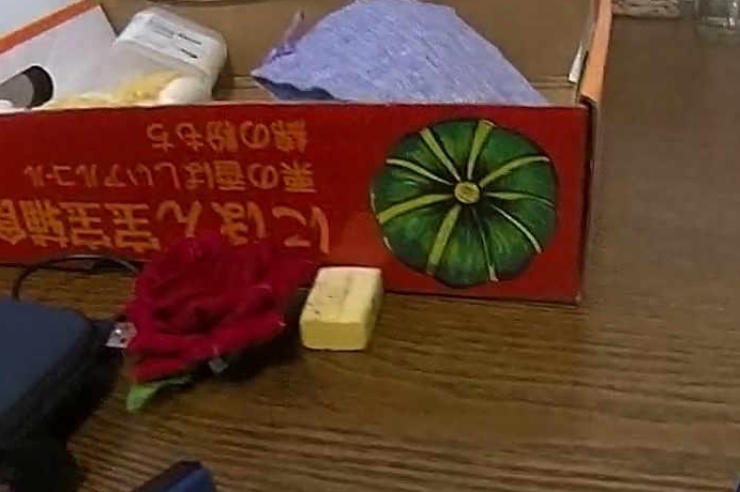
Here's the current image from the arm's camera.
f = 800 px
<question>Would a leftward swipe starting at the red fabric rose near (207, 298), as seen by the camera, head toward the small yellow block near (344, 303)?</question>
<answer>no</answer>
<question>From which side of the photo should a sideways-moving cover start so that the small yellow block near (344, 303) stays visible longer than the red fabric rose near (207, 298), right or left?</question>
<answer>left</answer>
